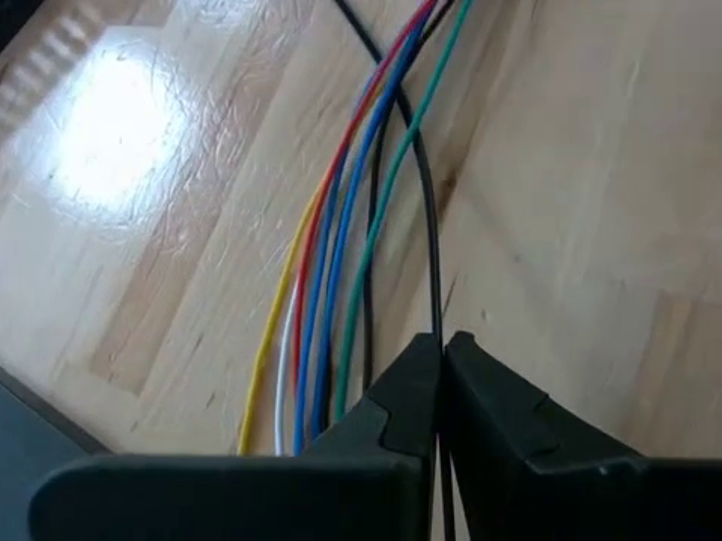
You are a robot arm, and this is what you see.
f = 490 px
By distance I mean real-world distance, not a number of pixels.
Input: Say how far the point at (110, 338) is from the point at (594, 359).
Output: The distance is about 17.0cm.
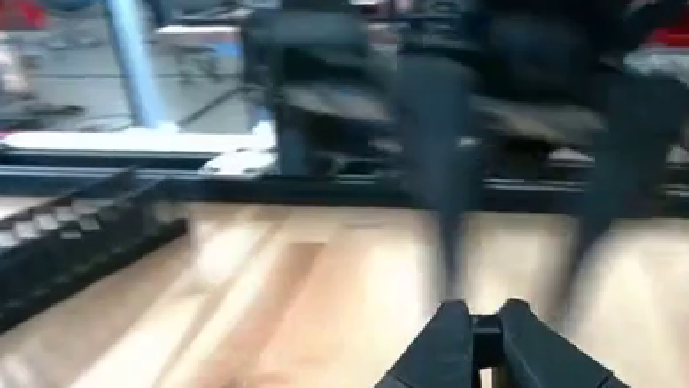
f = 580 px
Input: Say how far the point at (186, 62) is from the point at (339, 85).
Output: The distance is about 421.5cm.
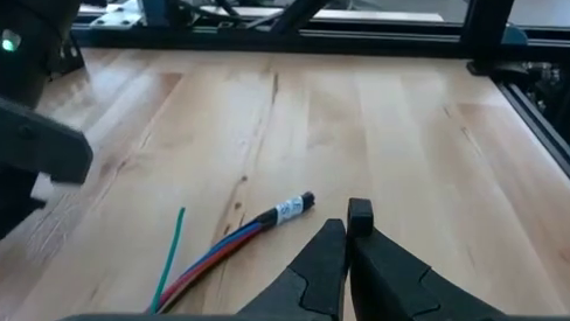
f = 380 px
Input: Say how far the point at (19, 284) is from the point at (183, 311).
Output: The distance is about 8.7cm.
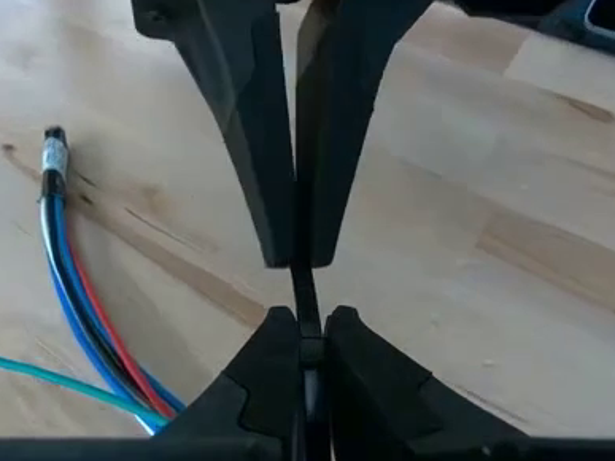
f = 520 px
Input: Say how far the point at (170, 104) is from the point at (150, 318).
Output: The distance is about 11.2cm.
